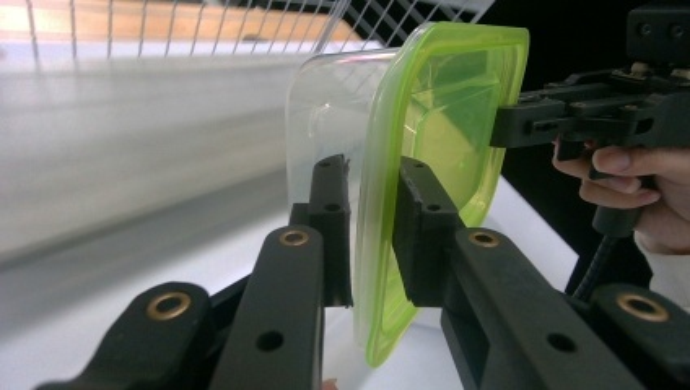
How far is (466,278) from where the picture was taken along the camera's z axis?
0.235 feet

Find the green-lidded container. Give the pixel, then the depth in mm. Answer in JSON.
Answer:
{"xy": [440, 104], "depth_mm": 178}

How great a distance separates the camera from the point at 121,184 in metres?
0.248

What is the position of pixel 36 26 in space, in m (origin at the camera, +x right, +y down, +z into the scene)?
(-0.258, -0.141, 0.294)

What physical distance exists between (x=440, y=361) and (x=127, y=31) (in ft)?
1.407

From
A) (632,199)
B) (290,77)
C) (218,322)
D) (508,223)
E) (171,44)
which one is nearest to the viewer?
(218,322)

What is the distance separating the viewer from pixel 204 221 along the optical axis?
278mm

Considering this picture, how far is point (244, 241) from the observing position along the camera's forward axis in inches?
11.25

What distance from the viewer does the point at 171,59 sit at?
0.347m

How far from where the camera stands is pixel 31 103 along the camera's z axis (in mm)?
251

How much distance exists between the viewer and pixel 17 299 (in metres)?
0.195

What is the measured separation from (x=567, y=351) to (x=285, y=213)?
0.934 feet

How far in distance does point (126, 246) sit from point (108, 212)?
2.6 cm

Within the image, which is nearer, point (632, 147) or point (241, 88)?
point (632, 147)

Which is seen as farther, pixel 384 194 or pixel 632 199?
pixel 632 199

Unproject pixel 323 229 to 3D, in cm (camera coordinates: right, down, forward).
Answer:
(-0.5, 0.8, 8.5)

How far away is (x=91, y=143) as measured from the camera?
25.5cm

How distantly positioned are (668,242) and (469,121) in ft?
0.640
